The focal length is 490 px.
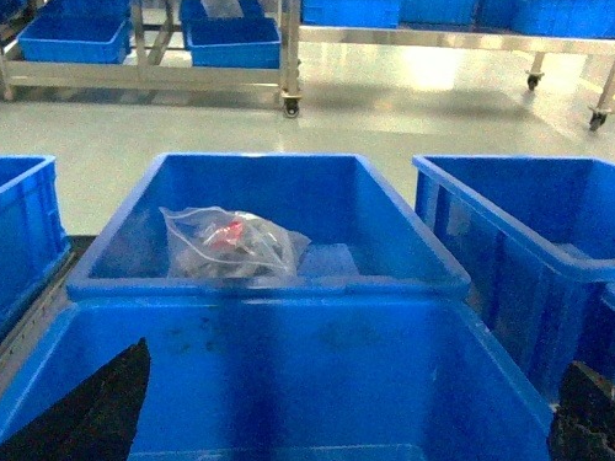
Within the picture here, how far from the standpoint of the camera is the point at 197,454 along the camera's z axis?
428mm

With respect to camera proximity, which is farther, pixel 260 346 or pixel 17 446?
pixel 260 346

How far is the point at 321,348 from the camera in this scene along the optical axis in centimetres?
41.1

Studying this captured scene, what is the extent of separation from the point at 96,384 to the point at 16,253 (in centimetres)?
68.5

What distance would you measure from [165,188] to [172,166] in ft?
0.207

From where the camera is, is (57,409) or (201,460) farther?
(201,460)

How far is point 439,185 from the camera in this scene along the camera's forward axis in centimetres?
77.8

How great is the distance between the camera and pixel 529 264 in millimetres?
525

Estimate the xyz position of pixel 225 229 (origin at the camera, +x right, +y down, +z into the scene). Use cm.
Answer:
(-11.0, -0.1, 65.8)

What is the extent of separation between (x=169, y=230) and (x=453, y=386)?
0.429m

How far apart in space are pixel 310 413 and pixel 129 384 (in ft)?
1.215

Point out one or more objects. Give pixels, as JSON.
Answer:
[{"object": "pale floor", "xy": [401, 112]}, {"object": "clear plastic bag", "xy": [230, 245]}]

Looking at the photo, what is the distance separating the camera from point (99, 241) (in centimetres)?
48.0

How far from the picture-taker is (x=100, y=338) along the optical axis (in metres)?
0.380

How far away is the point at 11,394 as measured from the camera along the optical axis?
0.926 ft

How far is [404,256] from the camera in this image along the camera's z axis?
57.6cm

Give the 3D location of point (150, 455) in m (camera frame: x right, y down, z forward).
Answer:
(-0.139, 0.200, 0.422)

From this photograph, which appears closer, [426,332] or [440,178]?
[426,332]
